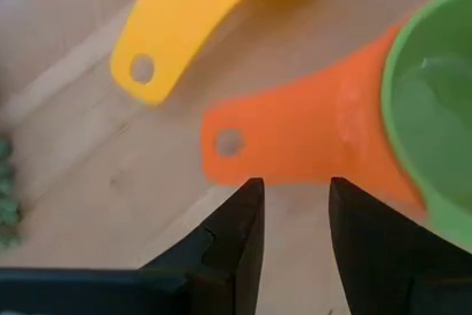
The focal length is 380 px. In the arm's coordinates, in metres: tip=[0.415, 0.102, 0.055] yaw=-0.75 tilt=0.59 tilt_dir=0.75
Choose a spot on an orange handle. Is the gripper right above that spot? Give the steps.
Orange handle: pixel (280, 134)
Where the gripper would land: (277, 200)
Gap right in the image ≈ -0.003 m
Gap up in the image ≈ 0.019 m
Image right, in the arm's axes = (cos(yaw), sin(yaw)) = (cos(-0.75), sin(-0.75)) = (0.732, -0.682)
Image up, in the arm's axes = (-sin(yaw), cos(yaw)) = (0.682, 0.732)
Move = gap right × image right + gap up × image up = -0.003 × (0.732, -0.682) + 0.019 × (0.682, 0.732) = (0.011, 0.016) m
Target = tip + move = (0.415, 0.102) + (0.011, 0.016) = (0.426, 0.118) m
Distance to move = √(0.011² + 0.016²) = 0.019 m
Lined up (within 0.02 m)? 0.019 < 0.02, so yes
